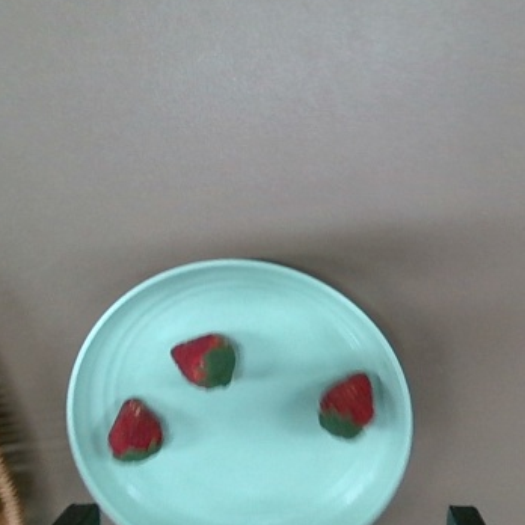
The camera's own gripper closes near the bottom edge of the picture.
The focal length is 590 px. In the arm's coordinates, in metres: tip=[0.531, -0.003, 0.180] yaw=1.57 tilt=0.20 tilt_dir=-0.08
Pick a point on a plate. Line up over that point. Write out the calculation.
Plate: pixel (249, 491)
Going straight down, the gripper lands at: (299, 315)
Error right in the picture: about -0.035 m
Error up in the picture: about -0.116 m
Picture right, in the arm's axes = (cos(yaw), sin(yaw)) = (cos(1.57), sin(1.57)) = (0.001, 1.000)
Picture up, in the arm's axes = (-sin(yaw), cos(yaw)) = (-1.000, 0.001)
Move = error right * picture right + error up * picture up = -0.035 * (0.001, 1.000) + (-0.116) * (-1.000, 0.001) = (0.116, -0.035) m
New position = tip + move = (0.531, -0.003) + (0.116, -0.035) = (0.647, -0.038) m
Distance to move = sqrt(0.116^2 + (-0.035)^2) = 0.121 m
Lined up before the move (within 0.02 m)? 0.121 >= 0.02, so no
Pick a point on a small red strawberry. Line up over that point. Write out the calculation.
Small red strawberry: pixel (346, 412)
Going straight down, the gripper lands at: (299, 315)
Error right in the picture: about 0.026 m
Error up in the picture: about -0.052 m
Picture right, in the arm's axes = (cos(yaw), sin(yaw)) = (cos(1.57), sin(1.57)) = (0.001, 1.000)
Picture up, in the arm's axes = (-sin(yaw), cos(yaw)) = (-1.000, 0.001)
Move = error right * picture right + error up * picture up = 0.026 * (0.001, 1.000) + (-0.052) * (-1.000, 0.001) = (0.052, 0.026) m
New position = tip + move = (0.531, -0.003) + (0.052, 0.026) = (0.583, 0.023) m
Distance to move = sqrt(0.052^2 + 0.026^2) = 0.058 m
Lined up before the move (within 0.02 m)? 0.058 >= 0.02, so no
